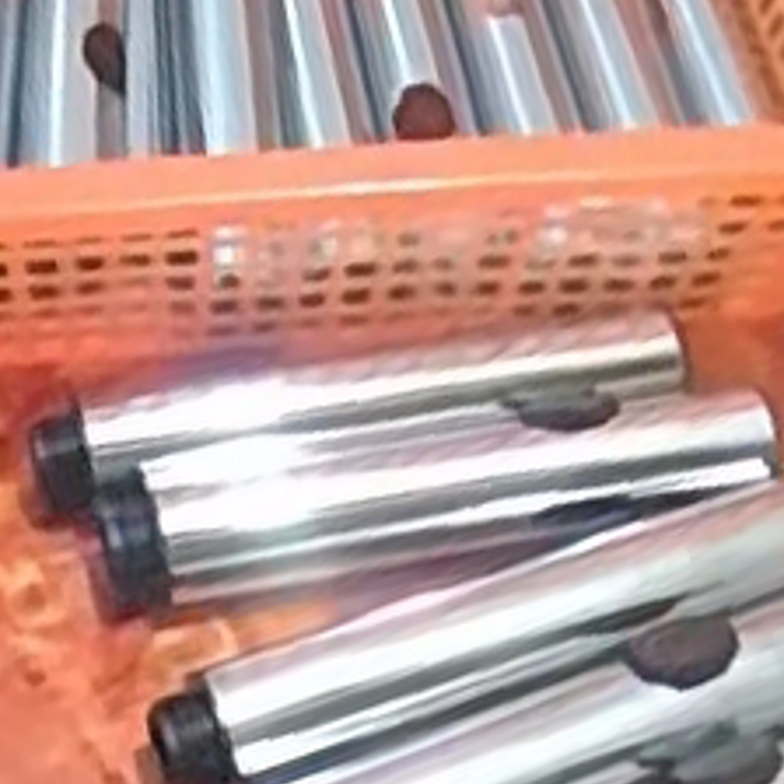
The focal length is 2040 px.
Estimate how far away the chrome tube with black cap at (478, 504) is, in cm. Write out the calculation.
Endpoints: (96, 563), (780, 440)
Real span ~ 15.5 cm
Span in pixels = sqrt((780 - 96)**2 + (563 - 440)**2) = 695 px
Distance = focal length * real span / span in pixels = 2040 * 15.5 / 695 = 45.5 cm
